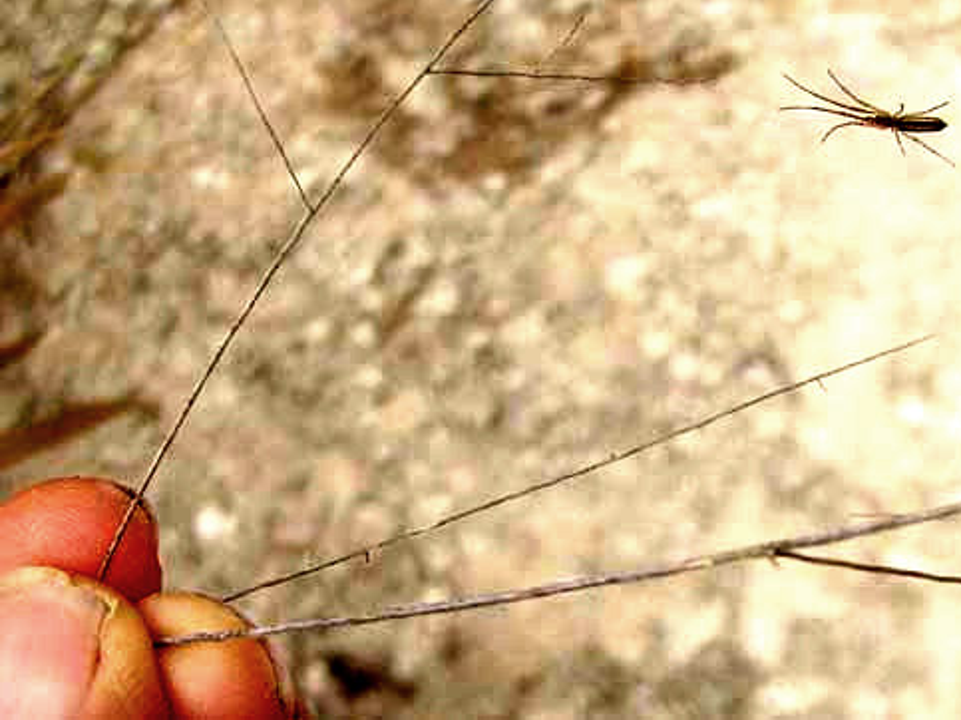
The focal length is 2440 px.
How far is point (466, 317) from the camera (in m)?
0.306
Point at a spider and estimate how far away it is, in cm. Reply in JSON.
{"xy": [878, 116], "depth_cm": 30.9}
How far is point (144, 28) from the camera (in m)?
0.337
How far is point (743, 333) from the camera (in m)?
0.300
